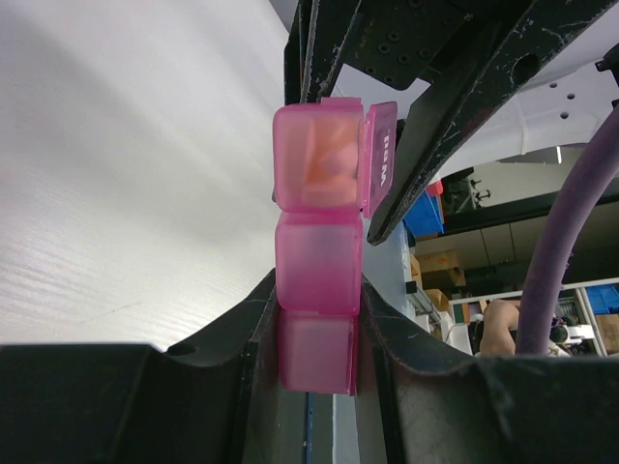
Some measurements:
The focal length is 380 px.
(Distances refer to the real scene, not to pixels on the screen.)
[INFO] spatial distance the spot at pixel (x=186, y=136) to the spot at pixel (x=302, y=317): 260 millimetres.
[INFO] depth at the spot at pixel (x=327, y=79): 126 millimetres.
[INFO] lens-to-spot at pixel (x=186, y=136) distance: 318 millimetres.
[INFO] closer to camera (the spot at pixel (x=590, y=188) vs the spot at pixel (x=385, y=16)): The spot at pixel (x=590, y=188).
